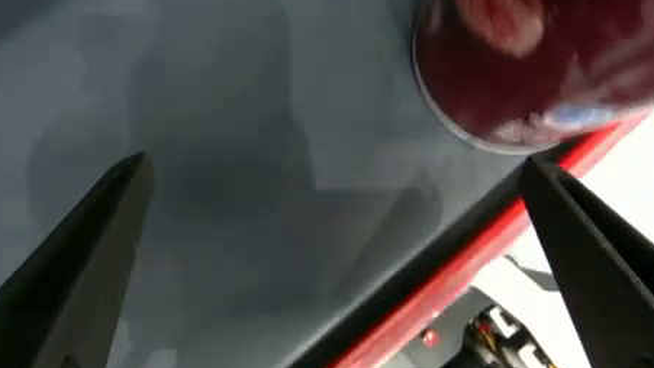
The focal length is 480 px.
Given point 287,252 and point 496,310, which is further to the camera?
point 496,310

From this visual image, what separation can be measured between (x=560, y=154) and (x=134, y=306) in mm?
155

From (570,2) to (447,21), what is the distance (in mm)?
46

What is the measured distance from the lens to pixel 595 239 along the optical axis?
0.10 metres

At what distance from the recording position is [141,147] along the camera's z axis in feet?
0.51

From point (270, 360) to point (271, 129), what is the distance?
7.6cm

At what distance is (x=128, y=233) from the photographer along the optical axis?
0.352ft

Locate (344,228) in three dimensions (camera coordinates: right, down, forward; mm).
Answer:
(5, 15, 160)

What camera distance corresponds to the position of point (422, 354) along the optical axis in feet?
3.02

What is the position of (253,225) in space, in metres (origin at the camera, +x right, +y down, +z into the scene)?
(-0.025, 0.014, 0.157)

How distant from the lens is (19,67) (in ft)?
0.51

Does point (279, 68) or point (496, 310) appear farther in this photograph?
point (496, 310)

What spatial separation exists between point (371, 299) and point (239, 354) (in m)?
0.05

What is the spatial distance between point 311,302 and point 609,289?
8.8cm

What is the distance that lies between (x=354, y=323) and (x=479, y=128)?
7.5 cm

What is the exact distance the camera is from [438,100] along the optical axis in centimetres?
16.0

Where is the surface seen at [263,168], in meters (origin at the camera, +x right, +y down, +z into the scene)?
(-0.022, -0.005, 0.160)

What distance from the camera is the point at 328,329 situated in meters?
0.15

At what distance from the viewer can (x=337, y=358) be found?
0.16 m

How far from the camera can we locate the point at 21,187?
150 mm
